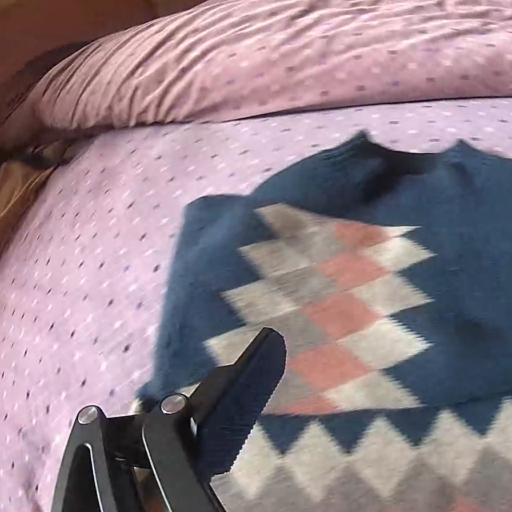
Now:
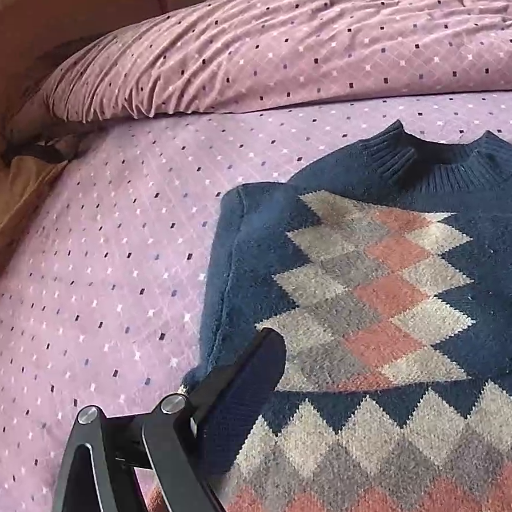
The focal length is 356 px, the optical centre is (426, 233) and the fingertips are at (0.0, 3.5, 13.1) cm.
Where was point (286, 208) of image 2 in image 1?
[242, 221]
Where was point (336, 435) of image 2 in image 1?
[281, 459]
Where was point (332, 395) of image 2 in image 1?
[278, 417]
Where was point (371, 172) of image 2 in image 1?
[333, 184]
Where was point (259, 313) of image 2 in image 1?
[211, 329]
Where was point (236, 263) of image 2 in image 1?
[190, 278]
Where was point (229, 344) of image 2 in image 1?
[179, 360]
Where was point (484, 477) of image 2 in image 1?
out of view
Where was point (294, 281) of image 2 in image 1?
[245, 298]
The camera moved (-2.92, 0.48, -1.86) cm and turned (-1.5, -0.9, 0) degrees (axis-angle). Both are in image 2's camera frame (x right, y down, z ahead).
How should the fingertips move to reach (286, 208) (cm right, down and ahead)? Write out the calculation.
Same point in image 1: (242, 221)
Lens distortion: too large to triangulate
Estimated depth ~ 29.7 cm
Right of the camera ~ -12.5 cm
Down from the camera ~ -2.2 cm
From the fingertips = (right, down, depth) - fingertips = (-12.5, -2.2, 29.7) - (0.0, 3.5, 13.1) = (-12.5, -5.7, 16.6) cm
Between the fingers? no
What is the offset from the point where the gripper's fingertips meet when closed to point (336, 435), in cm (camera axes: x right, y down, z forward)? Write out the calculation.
Same point in image 1: (281, 459)
Lens distortion: too large to triangulate
Estimated depth ~ 20.2 cm
Right of the camera ~ -5.9 cm
Down from the camera ~ 13.4 cm
From the fingertips = (right, down, depth) - fingertips = (-5.9, 13.4, 20.2) - (0.0, 3.5, 13.1) = (-5.9, 9.9, 7.1) cm
Between the fingers? no
